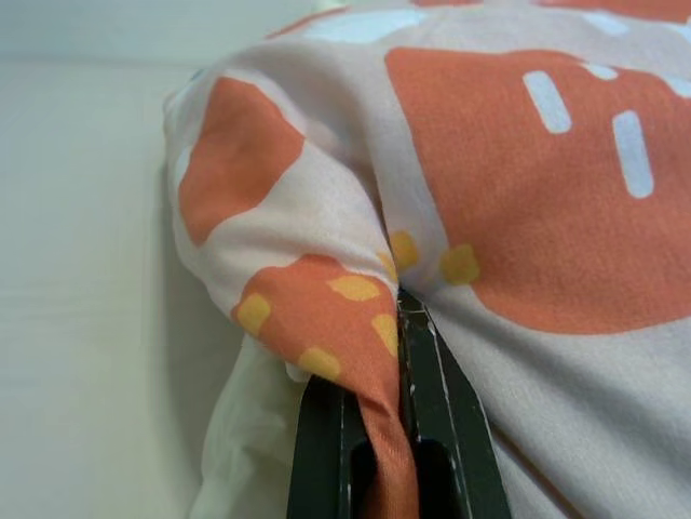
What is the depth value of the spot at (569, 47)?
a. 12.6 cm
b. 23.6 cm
a.
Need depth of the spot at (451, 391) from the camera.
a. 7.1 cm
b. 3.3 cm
a.
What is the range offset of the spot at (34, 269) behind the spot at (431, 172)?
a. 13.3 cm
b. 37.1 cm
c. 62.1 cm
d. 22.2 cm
d.
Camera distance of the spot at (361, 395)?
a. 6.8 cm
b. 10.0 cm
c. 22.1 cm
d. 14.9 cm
a.
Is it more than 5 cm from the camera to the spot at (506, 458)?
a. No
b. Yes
b.
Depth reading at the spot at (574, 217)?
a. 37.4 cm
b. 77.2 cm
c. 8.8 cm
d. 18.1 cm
c.
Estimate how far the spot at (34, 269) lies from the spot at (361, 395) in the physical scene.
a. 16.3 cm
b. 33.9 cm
b.
